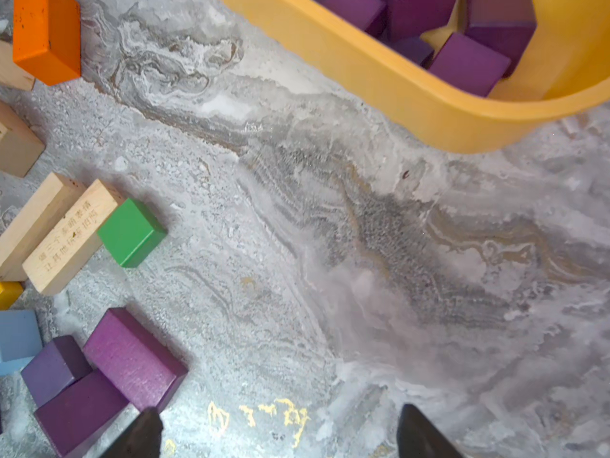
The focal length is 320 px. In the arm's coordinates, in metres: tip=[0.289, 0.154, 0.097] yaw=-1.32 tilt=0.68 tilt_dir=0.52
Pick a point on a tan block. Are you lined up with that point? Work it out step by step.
Tan block: pixel (69, 236)
Where the gripper would land, going straight down: (308, 370)
Offset right in the image ≈ -0.151 m
Offset up in the image ≈ 0.072 m
Image right, in the arm's axes = (cos(yaw), sin(yaw)) = (cos(-1.32), sin(-1.32)) = (0.248, -0.969)
Image up, in the arm's axes = (-sin(yaw), cos(yaw)) = (0.969, 0.248)
Move = offset right × image right + offset up × image up = -0.151 × (0.248, -0.969) + 0.072 × (0.969, 0.248) = (0.032, 0.164) m
Target = tip + move = (0.289, 0.154) + (0.032, 0.164) = (0.321, 0.318) m
Length of the move = √(0.032² + 0.164²) = 0.167 m
Lined up (within 0.02 m)? 0.167 ≥ 0.02, so no
